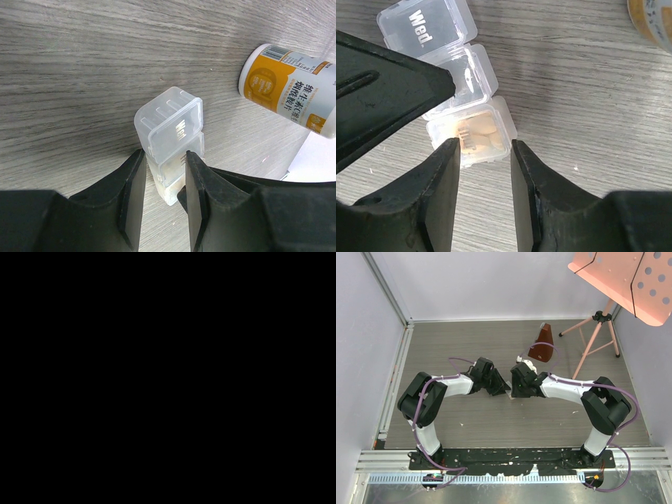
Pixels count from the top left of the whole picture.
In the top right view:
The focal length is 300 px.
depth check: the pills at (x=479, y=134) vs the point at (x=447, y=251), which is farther The pills at (x=479, y=134).
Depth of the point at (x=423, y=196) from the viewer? 0.078 m.
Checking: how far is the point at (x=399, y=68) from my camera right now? 0.117 m.
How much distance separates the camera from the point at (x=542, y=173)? 0.100 m.
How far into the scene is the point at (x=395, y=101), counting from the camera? 0.119 m.
